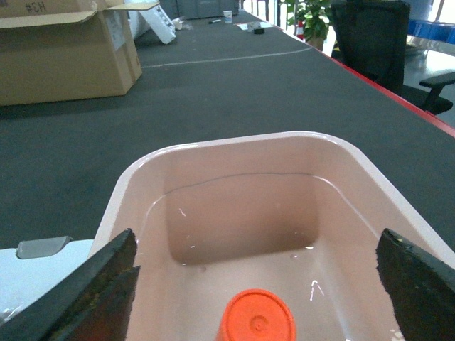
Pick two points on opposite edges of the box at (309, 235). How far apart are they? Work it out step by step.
Actual span: about 23.7 cm
Edges: (95, 236), (437, 235)
Apparent span = sqrt((437 - 95)^2 + (236 - 235)^2) = 342 px
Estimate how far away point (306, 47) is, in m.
1.272
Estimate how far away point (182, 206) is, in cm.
33.3
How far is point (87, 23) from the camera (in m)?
0.799
